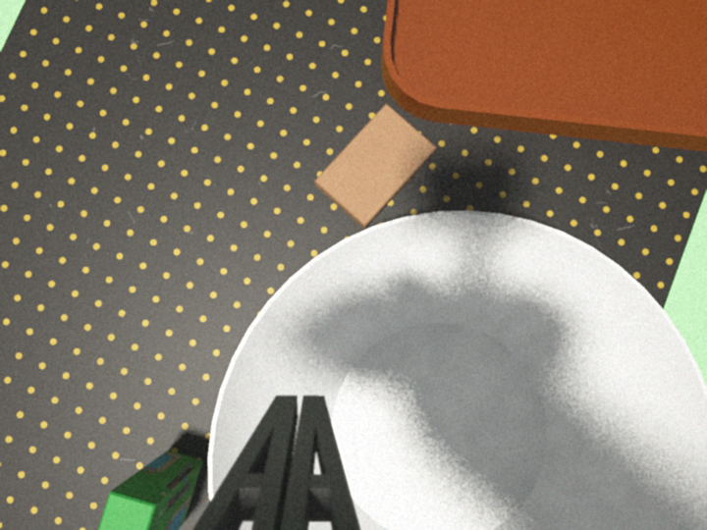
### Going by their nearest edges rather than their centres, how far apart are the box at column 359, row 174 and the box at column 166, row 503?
155 mm

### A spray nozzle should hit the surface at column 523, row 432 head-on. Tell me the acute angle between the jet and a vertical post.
0 deg

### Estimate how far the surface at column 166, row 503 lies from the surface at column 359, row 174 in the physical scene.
189 mm

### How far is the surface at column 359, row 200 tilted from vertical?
90 deg

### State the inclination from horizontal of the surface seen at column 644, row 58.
0 deg

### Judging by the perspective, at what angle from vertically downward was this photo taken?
5 deg

